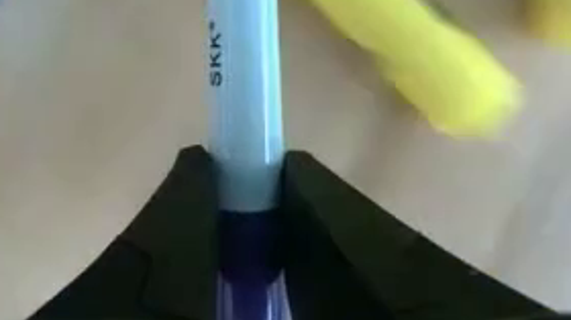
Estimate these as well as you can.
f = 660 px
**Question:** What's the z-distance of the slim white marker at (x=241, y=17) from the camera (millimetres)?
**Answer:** about 97mm

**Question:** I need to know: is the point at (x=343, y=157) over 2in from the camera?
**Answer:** yes

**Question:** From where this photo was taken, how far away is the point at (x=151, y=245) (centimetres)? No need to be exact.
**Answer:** about 7cm

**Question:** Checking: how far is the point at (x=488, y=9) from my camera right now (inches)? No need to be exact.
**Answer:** about 6in

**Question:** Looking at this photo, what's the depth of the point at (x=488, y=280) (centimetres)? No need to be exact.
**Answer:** about 7cm

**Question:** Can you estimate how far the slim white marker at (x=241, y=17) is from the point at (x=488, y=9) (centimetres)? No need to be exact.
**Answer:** about 8cm

